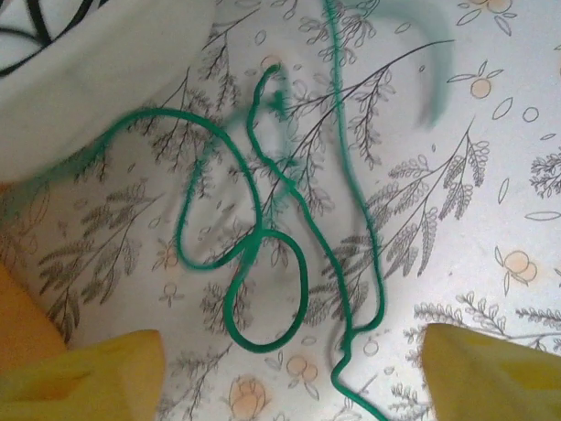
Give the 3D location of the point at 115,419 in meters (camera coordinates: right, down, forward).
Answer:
(-0.033, 0.042, 0.071)

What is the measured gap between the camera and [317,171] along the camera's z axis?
153mm

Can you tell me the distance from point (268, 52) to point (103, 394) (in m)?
0.14

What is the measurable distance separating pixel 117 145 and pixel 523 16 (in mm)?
183

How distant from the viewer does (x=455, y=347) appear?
0.08 meters

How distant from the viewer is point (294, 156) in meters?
0.15

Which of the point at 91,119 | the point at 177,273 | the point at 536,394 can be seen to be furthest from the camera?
the point at 177,273

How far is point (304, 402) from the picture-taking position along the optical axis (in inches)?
5.88

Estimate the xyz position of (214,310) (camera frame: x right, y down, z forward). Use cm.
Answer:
(-2.9, 4.4, 15.5)

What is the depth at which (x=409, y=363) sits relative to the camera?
14.5 centimetres

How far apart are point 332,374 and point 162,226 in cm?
9.8

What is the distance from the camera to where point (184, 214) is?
0.16 metres

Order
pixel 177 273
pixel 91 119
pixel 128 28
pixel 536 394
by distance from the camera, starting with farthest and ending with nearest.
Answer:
pixel 177 273
pixel 91 119
pixel 128 28
pixel 536 394

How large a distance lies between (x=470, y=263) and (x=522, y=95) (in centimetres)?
7.2

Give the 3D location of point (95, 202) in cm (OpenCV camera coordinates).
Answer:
(-8.4, -0.4, 16.3)

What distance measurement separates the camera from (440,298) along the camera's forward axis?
145 mm

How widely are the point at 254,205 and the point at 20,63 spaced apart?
12.7 cm

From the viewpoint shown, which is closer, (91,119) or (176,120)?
(91,119)

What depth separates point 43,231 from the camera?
0.542 ft

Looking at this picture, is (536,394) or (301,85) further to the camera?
(301,85)

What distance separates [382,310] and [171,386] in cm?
9.8

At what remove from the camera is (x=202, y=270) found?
6.16 inches
